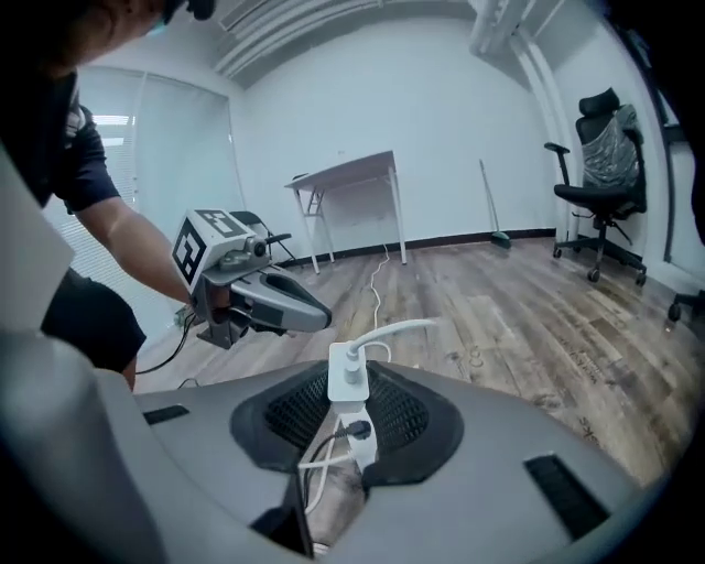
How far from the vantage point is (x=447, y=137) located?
3.659 ft

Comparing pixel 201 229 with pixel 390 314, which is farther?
pixel 390 314

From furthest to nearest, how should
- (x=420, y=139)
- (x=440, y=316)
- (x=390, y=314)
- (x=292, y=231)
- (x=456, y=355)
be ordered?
(x=292, y=231) → (x=420, y=139) → (x=390, y=314) → (x=440, y=316) → (x=456, y=355)

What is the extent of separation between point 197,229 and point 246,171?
2.29m

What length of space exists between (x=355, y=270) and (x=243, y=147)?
83.52 inches

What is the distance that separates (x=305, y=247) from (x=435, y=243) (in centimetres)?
145.5

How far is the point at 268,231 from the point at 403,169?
1.63 m

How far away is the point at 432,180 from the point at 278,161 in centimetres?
170.8

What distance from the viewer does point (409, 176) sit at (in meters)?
1.37

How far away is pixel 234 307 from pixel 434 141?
189.0 centimetres

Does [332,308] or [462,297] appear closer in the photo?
[462,297]

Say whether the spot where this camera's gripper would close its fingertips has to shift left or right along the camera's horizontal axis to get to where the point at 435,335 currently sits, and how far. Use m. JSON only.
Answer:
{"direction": "right", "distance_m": 0.288}

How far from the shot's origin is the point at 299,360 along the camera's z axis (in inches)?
19.92

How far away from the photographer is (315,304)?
183 millimetres

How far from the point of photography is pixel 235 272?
0.16m

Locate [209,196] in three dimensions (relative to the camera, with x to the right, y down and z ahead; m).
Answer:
(-1.414, -0.847, 1.307)

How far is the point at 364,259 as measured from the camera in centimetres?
163.6

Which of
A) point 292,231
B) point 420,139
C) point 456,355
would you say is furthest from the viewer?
point 292,231

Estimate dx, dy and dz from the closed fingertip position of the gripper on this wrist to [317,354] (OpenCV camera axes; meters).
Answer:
(-0.094, 0.198, 0.418)

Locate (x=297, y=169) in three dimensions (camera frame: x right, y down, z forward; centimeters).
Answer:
(-56.1, -123.6, 162.6)

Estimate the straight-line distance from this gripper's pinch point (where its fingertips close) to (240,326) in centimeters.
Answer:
13.9

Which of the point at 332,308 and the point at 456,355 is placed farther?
the point at 332,308

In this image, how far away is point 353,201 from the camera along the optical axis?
1609 mm

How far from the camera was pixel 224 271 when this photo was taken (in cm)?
15.0

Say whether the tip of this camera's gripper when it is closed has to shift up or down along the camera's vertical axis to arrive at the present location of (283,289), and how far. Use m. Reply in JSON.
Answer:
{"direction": "up", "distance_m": 0.040}

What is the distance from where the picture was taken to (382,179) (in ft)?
4.75

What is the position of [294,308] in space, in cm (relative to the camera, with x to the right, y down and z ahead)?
(-5.3, 2.9, 15.9)
